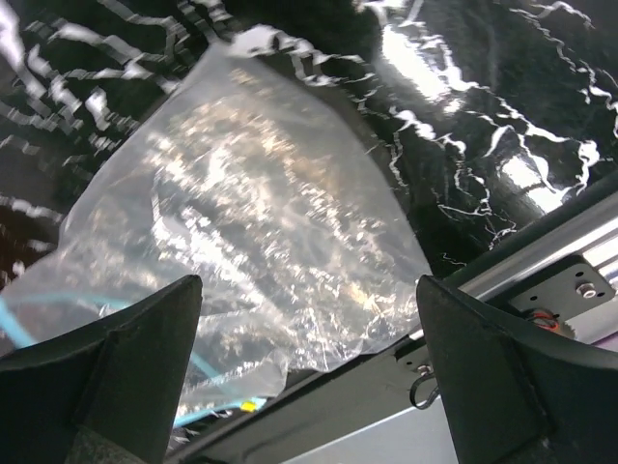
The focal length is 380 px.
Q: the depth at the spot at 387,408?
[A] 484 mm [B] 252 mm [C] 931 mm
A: A
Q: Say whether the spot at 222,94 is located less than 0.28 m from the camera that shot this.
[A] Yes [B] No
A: A
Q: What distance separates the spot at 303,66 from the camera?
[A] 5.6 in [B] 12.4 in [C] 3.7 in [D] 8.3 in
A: D
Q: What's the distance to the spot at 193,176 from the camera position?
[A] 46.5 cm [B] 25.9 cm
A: B
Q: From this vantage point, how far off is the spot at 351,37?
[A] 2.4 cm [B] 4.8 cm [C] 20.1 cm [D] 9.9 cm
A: C
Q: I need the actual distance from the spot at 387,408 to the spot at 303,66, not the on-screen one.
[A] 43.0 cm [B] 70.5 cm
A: A
